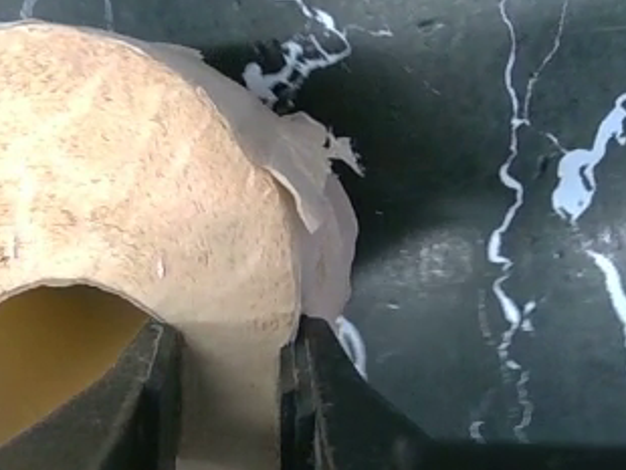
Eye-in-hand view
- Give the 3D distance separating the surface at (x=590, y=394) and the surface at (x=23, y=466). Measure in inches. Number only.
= 8.2
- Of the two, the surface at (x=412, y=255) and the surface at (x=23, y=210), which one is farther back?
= surface at (x=412, y=255)
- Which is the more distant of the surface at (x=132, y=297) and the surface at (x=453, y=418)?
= surface at (x=453, y=418)
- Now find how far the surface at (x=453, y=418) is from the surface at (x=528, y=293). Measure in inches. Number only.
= 2.0
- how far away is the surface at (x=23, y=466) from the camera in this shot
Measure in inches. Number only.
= 2.9
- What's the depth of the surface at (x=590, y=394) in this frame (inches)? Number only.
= 9.8
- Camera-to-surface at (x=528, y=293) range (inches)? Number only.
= 9.6
